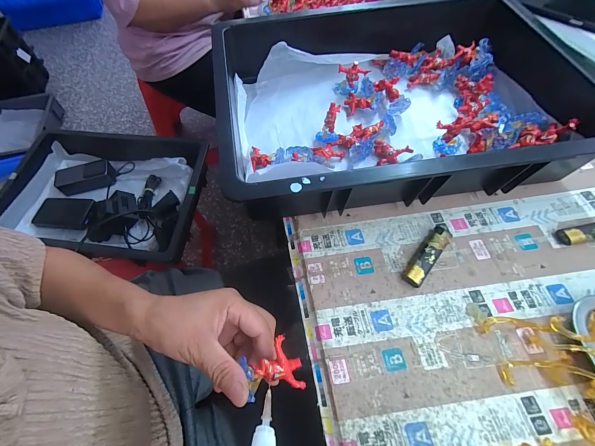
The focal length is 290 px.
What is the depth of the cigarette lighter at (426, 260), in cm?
32.1
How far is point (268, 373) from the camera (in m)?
0.232
